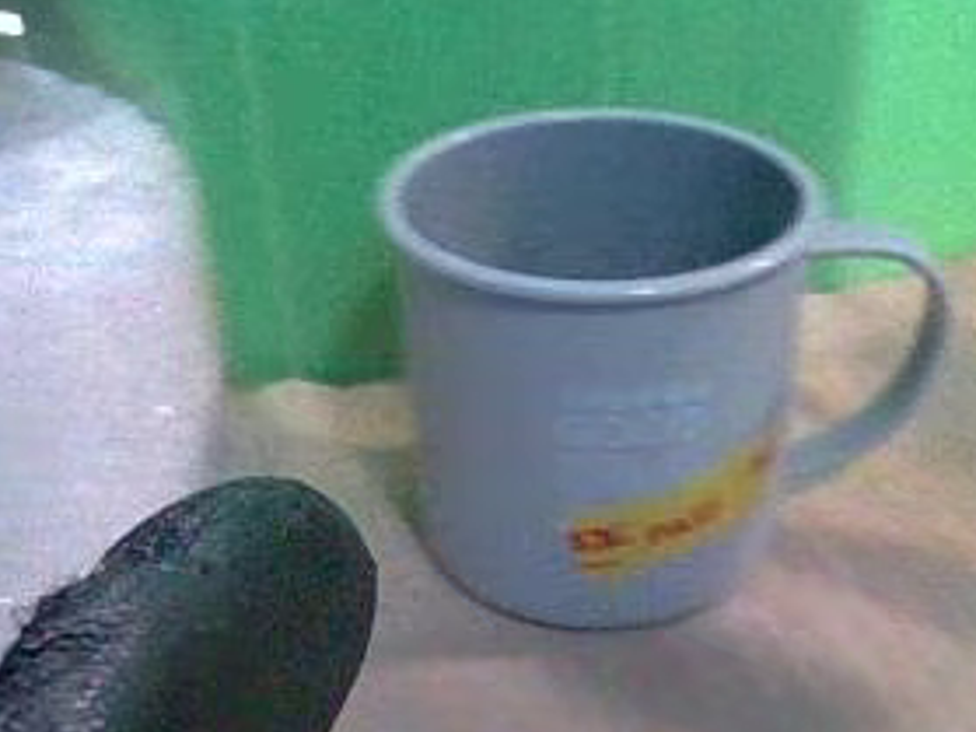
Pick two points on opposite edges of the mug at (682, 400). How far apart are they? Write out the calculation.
Actual size: about 10.4 cm
Opposite edges: (645, 115), (710, 608)
Apparent size = sqrt((710 - 645)^2 + (608 - 115)^2) = 497 px
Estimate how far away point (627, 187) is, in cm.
30.1
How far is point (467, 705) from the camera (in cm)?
27.4
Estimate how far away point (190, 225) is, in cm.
25.5
